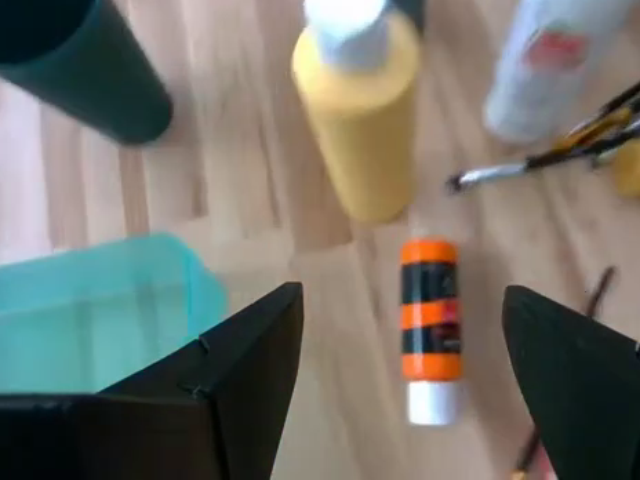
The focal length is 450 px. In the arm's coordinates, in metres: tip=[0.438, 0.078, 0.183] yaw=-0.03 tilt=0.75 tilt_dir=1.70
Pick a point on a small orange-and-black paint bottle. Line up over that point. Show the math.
Small orange-and-black paint bottle: at (429, 302)
Where the gripper would land: (425, 369)
Error right in the image ≈ 0.004 m
Error up in the image ≈ 0.035 m
Image right, in the arm's axes = (cos(yaw), sin(yaw)) = (cos(-0.03), sin(-0.03)) = (1.000, -0.030)
Image up, in the arm's axes = (-sin(yaw), cos(yaw)) = (0.030, 1.000)
Move = error right × image right + error up × image up = 0.004 × (1.000, -0.030) + 0.035 × (0.030, 1.000) = (0.005, 0.035) m
New position = tip + move = (0.438, 0.078) + (0.005, 0.035) = (0.443, 0.113) m
Length of the move = √(0.005² + 0.035²) = 0.035 m
Already lined up (within 0.02 m)? 0.035 ≥ 0.02, so no
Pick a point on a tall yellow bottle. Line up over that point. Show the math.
Tall yellow bottle: at (356, 51)
Where the gripper would land: (425, 369)
Error right in the image ≈ -0.015 m
Error up in the image ≈ 0.091 m
Image right, in the arm's axes = (cos(yaw), sin(yaw)) = (cos(-0.03), sin(-0.03)) = (1.000, -0.030)
Image up, in the arm's axes = (-sin(yaw), cos(yaw)) = (0.030, 1.000)
Move = error right × image right + error up × image up = -0.015 × (1.000, -0.030) + 0.091 × (0.030, 1.000) = (-0.012, 0.091) m
New position = tip + move = (0.438, 0.078) + (-0.012, 0.091) = (0.426, 0.169) m
Length of the move = √((-0.012)² + 0.091²) = 0.092 m
Already lined up (within 0.02 m)? 0.092 ≥ 0.02, so no
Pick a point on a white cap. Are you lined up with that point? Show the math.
White cap: at (344, 6)
Where the gripper would land: (425, 369)
Error right in the image ≈ -0.016 m
Error up in the image ≈ 0.098 m
Image right, in the arm's axes = (cos(yaw), sin(yaw)) = (cos(-0.03), sin(-0.03)) = (1.000, -0.030)
Image up, in the arm's axes = (-sin(yaw), cos(yaw)) = (0.030, 1.000)
Move = error right × image right + error up × image up = -0.016 × (1.000, -0.030) + 0.098 × (0.030, 1.000) = (-0.013, 0.098) m
New position = tip + move = (0.438, 0.078) + (-0.013, 0.098) = (0.425, 0.176) m
Length of the move = √((-0.013)² + 0.098²) = 0.099 m
Lined up (within 0.02 m)? 0.099 ≥ 0.02, so no
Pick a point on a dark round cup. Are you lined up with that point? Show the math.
Dark round cup: at (43, 32)
Where the gripper would land: (425, 369)
Error right in the image ≈ -0.223 m
Error up in the image ≈ 0.198 m
Image right, in the arm's axes = (cos(yaw), sin(yaw)) = (cos(-0.03), sin(-0.03)) = (1.000, -0.030)
Image up, in the arm's axes = (-sin(yaw), cos(yaw)) = (0.030, 1.000)
Move = error right × image right + error up × image up = -0.223 × (1.000, -0.030) + 0.198 × (0.030, 1.000) = (-0.217, 0.205) m
New position = tip + move = (0.438, 0.078) + (-0.217, 0.205) = (0.221, 0.283) m
Length of the move = √((-0.217)² + 0.205²) = 0.299 m
Lined up (within 0.02 m)? 0.299 ≥ 0.02, so no
